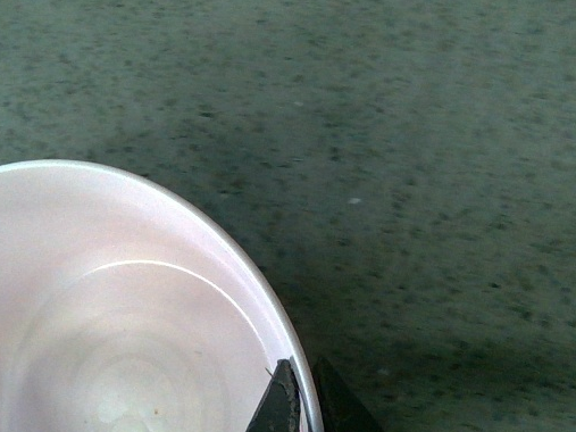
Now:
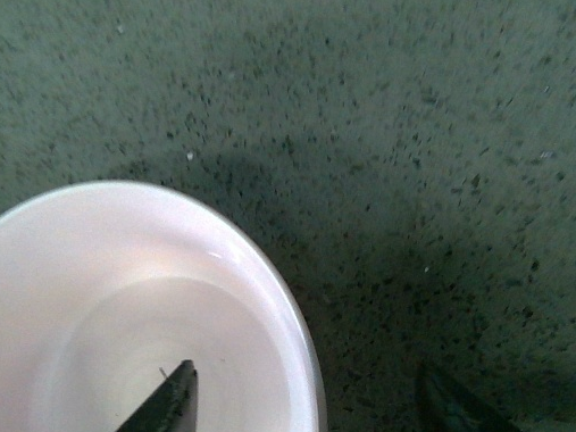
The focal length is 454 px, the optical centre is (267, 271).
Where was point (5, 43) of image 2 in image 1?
out of view
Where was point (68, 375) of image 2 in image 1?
out of view
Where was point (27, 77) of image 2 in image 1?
out of view
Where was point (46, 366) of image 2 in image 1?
out of view
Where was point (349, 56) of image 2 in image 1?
[140, 76]
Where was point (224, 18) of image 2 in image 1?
[40, 41]
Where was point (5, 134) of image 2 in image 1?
out of view
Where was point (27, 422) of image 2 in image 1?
out of view
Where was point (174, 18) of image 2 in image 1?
out of view
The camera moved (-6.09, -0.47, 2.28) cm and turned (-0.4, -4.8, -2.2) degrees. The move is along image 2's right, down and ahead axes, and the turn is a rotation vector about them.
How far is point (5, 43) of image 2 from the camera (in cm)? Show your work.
Same point in image 1: out of view, so can't triangulate
Depth by eye ~ 20.9 cm
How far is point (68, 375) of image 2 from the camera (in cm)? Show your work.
Same point in image 1: out of view, so can't triangulate
Depth by eye ~ 15.0 cm
